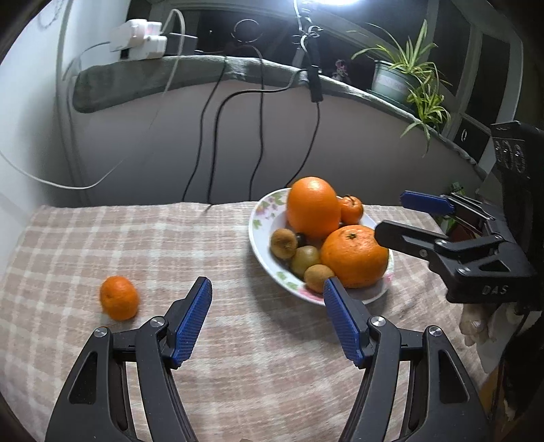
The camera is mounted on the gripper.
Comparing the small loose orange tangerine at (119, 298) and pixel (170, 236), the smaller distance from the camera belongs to the small loose orange tangerine at (119, 298).
